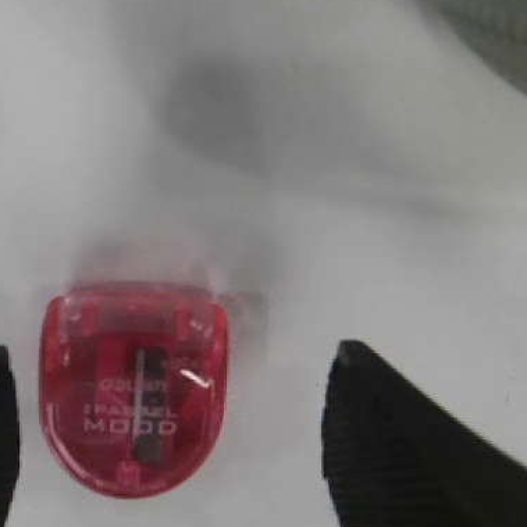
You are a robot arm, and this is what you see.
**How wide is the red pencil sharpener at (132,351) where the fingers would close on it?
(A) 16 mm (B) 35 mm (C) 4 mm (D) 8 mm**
B

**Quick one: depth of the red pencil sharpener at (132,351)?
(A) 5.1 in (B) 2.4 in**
A

